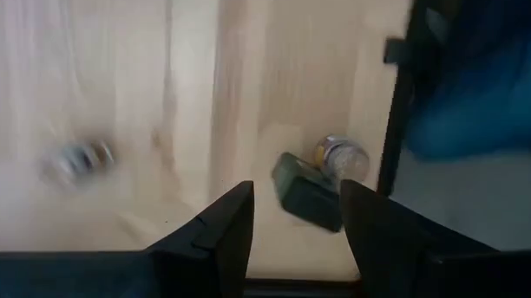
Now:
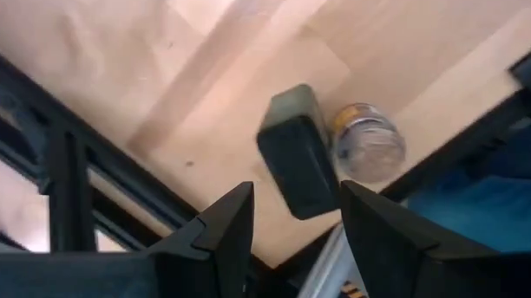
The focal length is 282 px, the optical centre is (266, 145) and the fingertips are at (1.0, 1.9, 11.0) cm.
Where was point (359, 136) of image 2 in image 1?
[334, 161]
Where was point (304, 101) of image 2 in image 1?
[292, 166]
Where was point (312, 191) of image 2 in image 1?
[333, 212]
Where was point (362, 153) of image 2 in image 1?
[342, 170]
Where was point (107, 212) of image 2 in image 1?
out of view
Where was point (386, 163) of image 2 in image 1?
[359, 165]
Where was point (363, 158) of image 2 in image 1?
[345, 171]
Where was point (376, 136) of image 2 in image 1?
[343, 155]
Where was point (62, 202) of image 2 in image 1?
out of view
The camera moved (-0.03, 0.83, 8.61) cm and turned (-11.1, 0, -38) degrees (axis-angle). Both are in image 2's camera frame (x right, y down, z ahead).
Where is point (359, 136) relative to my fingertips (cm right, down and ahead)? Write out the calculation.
Match in image 1: (334, 161)
Lens distortion: small
Corrected for the turn = (334, 161) rotated by (11.1, 0, 38) degrees = (327, 149)
Shift in x = 327 − 359 = -32 px
Pixels from centre = 327 − 266 = 61 px
Depth = (focal length × move right − pixels from centre × move ahead) ÷ shift = (282 × (-0.03) − 61 × 8.61) ÷ (-32) = (-8.46 − 525.21) ÷ (-32) = -533.67 ÷ (-32) = 16.7 cm
Right of the camera = (x − centre x) × depth ÷ focal length = (359 − 266) × 16.7 ÷ 282 = 5.5 cm
Down from the camera = (y − centre y) × depth ÷ focal length = (136 − 145) × 16.7 ÷ 282 = -0.5 cm
From the fingertips = (right, down, depth) − fingertips = (5.5, -0.5, 16.7) − (1.0, 1.9, 11.0) = (4.5, -2.4, 5.7) cm
Would the fingertips close on that exact spot? no
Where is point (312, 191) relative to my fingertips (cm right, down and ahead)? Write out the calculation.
Match in image 1: (333, 212)
Lens distortion: small
Corrected for the turn = (333, 212) rotated by (11.1, 0, 38) degrees = (294, 186)
Shift in x = 294 − 312 = -18 px
Pixels from centre = 294 − 266 = 28 px
Depth = (focal length × move right − pixels from centre × move ahead) ÷ shift = (282 × (-0.03) − 28 × 8.61) ÷ (-18) = (-8.46 − 241.08) ÷ (-18) = -249.54 ÷ (-18) = 13.9 cm
Right of the camera = (x − centre x) × depth ÷ focal length = (312 − 266) × 13.9 ÷ 282 = 2.3 cm
Down from the camera = (y − centre y) × depth ÷ focal length = (191 − 145) × 13.9 ÷ 282 = 2.3 cm
From the fingertips = (right, down, depth) − fingertips = (2.3, 2.3, 13.9) − (1.0, 1.9, 11.0) = (1.3, 0.4, 2.9) cm
Would the fingertips close on that exact spot? no
